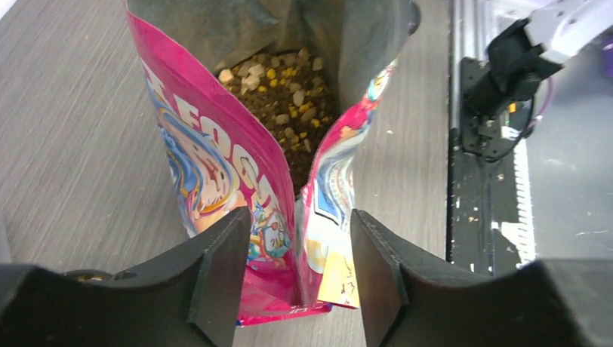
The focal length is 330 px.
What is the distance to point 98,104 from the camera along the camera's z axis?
1.478ft

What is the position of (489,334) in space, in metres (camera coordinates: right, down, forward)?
(0.025, 0.022, 0.043)

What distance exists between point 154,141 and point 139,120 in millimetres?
40

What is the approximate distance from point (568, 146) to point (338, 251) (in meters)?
0.582

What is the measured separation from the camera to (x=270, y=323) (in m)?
0.379

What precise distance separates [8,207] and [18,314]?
1.564 feet

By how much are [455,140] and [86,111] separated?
0.551 m

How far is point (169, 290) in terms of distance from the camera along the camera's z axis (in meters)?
0.060

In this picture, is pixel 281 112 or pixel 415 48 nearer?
pixel 281 112

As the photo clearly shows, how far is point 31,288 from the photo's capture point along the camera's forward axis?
33 millimetres

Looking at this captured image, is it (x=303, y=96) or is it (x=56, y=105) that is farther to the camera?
(x=56, y=105)

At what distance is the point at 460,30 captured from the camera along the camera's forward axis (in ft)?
2.087

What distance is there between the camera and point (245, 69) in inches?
14.42

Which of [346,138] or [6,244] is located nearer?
[346,138]

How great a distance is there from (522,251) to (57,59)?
727 mm

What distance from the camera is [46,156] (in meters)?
0.411

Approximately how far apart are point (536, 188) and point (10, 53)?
81.4 centimetres

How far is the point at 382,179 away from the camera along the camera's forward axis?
1.572 feet

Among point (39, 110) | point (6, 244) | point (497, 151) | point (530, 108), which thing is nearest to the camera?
point (6, 244)

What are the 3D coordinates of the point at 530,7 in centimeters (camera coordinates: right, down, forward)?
(48.0, -35.7, 69.5)

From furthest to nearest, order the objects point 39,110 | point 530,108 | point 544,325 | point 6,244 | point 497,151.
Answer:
point 530,108 > point 497,151 > point 39,110 > point 6,244 > point 544,325

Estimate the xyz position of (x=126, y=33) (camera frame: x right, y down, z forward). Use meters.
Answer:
(-0.282, -0.219, 0.505)

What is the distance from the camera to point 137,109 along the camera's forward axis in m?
0.458
